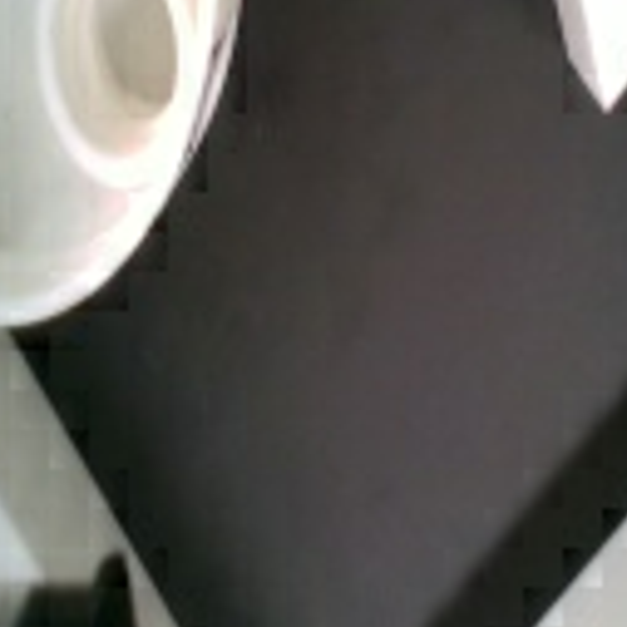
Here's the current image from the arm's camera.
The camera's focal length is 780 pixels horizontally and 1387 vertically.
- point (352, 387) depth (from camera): 21.1 cm
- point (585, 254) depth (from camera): 19.8 cm
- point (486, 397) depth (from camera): 20.8 cm
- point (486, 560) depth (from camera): 21.8 cm
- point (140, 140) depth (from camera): 17.9 cm
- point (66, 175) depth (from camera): 19.6 cm
